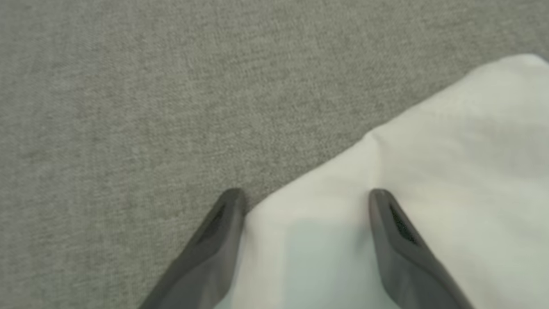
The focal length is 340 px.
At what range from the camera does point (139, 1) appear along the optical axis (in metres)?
0.130

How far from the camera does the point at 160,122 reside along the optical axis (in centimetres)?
10.7

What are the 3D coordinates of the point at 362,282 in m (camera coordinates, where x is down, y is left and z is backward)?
(0.032, -0.023, -0.083)

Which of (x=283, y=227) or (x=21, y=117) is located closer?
(x=283, y=227)

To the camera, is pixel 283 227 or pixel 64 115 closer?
pixel 283 227

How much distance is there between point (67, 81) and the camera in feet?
0.384

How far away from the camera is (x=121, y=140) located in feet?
0.347

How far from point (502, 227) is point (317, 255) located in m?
0.050

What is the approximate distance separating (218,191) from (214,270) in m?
0.026

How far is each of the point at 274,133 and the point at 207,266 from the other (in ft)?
0.145

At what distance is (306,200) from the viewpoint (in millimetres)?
93

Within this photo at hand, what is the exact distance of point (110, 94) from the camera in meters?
0.113

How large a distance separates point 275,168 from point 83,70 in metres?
0.074

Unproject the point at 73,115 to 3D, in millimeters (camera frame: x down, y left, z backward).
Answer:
(-12, 63, -111)

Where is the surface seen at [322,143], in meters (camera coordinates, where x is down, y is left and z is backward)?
(-0.003, -0.014, -0.099)

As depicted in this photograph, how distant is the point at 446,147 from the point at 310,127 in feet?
0.129

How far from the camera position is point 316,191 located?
94 mm

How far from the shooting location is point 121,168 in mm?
102

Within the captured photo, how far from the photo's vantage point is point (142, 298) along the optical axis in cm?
8.8

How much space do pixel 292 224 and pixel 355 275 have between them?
21mm
